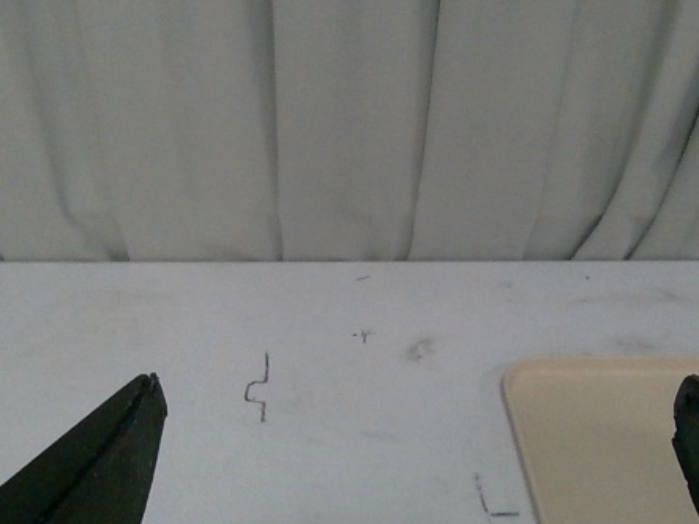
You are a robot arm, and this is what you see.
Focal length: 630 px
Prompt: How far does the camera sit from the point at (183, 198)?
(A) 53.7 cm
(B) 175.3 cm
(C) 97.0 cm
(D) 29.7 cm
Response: A

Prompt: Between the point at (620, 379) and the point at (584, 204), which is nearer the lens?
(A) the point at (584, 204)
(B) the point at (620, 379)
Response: B

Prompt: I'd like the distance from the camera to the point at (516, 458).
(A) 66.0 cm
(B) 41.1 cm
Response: B

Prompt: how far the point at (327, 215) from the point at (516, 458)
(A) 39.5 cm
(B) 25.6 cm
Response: B

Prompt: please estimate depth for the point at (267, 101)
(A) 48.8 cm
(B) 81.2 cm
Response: A

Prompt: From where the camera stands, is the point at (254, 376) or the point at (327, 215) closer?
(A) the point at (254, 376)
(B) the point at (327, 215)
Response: A

